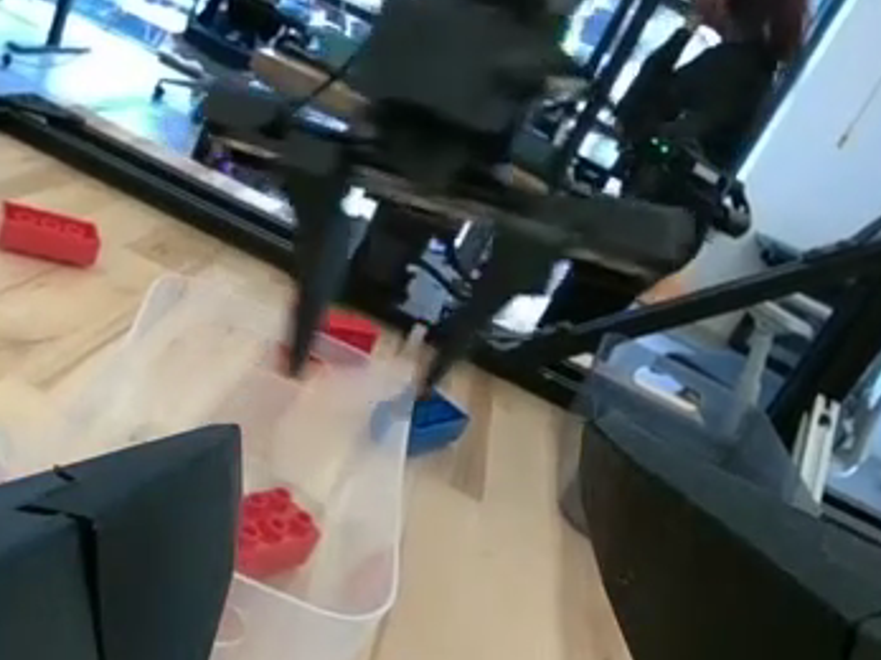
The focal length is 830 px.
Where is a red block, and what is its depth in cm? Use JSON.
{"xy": [44, 234], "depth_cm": 54.8}
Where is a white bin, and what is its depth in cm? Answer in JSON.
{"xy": [321, 422], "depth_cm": 50.6}
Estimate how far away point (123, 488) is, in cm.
7.6
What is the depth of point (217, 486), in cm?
9.2
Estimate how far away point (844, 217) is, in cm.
385.5
